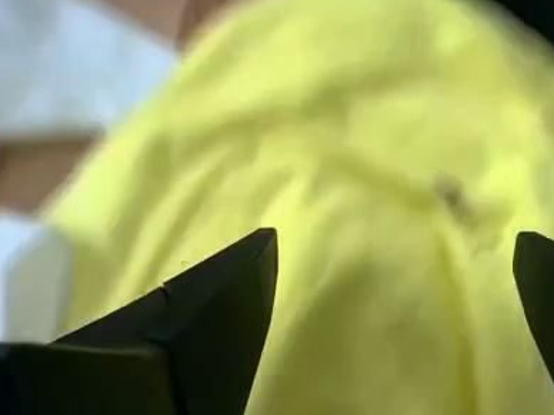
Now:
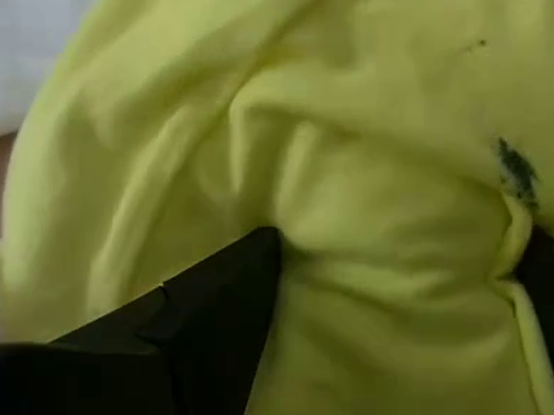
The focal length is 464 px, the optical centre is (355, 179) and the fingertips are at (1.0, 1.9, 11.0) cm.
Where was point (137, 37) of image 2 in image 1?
[215, 94]
